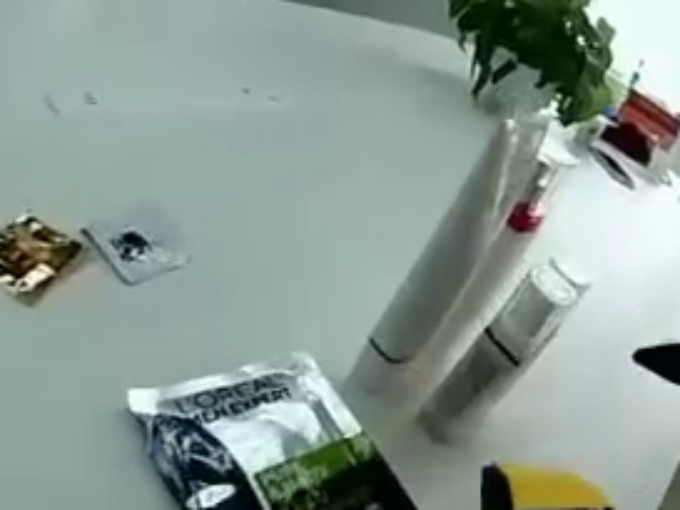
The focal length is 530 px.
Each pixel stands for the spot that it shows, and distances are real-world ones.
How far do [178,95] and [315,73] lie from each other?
0.293m

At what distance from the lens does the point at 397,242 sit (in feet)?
1.539

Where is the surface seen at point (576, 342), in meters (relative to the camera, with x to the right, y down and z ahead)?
(0.229, 0.082, 0.460)

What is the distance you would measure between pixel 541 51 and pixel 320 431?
2.848 feet

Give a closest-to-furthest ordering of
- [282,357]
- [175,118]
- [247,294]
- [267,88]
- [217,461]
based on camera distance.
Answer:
[217,461] → [282,357] → [247,294] → [175,118] → [267,88]

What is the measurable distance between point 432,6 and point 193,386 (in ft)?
9.511

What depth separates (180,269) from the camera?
1.108 feet

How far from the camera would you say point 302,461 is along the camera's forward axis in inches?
10.11

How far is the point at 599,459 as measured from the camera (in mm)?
349

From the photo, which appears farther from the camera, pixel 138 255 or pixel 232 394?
pixel 138 255

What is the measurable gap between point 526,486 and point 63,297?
0.274m

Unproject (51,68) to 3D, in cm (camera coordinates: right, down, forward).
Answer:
(-32.0, -21.6, 50.4)

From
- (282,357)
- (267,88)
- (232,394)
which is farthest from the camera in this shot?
(267,88)

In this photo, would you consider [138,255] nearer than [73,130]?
Yes

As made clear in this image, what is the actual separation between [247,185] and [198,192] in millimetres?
51

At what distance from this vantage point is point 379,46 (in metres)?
1.123

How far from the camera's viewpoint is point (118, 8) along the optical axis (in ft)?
2.491

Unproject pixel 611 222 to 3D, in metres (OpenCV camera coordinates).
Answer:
(0.457, -0.047, 0.789)

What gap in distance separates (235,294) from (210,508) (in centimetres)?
15.4

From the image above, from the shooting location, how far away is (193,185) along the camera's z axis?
1.375ft

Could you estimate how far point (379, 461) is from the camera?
0.904 feet

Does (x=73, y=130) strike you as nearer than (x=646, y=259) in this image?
Yes

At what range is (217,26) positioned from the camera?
0.834 m
